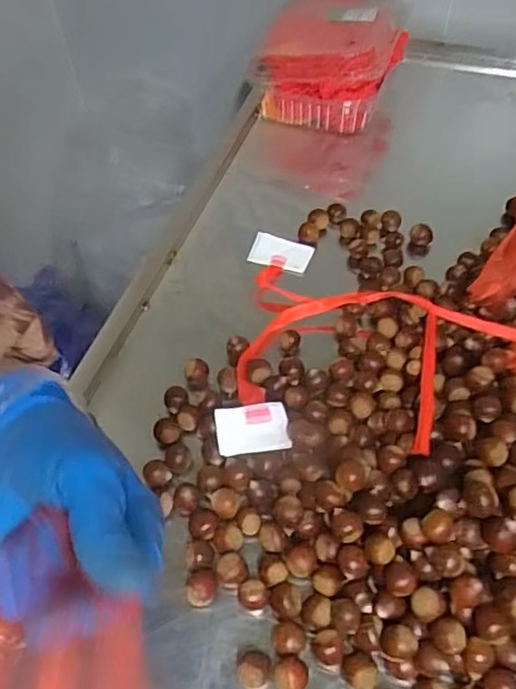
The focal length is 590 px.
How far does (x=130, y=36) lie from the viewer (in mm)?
952

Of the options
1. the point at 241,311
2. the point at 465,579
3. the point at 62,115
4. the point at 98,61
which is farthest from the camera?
the point at 62,115

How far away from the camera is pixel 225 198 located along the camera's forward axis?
666mm

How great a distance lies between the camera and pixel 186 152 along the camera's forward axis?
1141mm

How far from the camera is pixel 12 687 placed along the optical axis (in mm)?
434

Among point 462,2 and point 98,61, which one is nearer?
point 462,2

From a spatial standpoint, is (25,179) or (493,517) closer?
(493,517)

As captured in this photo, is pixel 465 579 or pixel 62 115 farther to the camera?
pixel 62 115

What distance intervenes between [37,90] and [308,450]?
952 mm

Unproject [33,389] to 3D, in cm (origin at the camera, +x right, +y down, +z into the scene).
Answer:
(-10.2, 2.0, 26.9)

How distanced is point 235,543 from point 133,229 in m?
0.764

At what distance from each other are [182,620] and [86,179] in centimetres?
85.3

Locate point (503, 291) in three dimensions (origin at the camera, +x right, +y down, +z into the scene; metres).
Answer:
(0.235, -0.051, 0.564)

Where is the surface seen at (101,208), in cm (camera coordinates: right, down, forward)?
(-29.2, -25.5, 108.9)

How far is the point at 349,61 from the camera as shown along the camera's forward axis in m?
0.661

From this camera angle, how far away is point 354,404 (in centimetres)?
51.5

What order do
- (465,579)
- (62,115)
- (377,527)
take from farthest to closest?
(62,115) → (377,527) → (465,579)

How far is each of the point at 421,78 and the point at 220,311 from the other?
50.2 cm

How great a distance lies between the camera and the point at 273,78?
0.719 metres

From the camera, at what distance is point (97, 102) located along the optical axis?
3.532 ft

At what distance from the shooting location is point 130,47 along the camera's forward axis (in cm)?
98.9

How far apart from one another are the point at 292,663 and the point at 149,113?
3.148ft

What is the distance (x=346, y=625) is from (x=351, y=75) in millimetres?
570
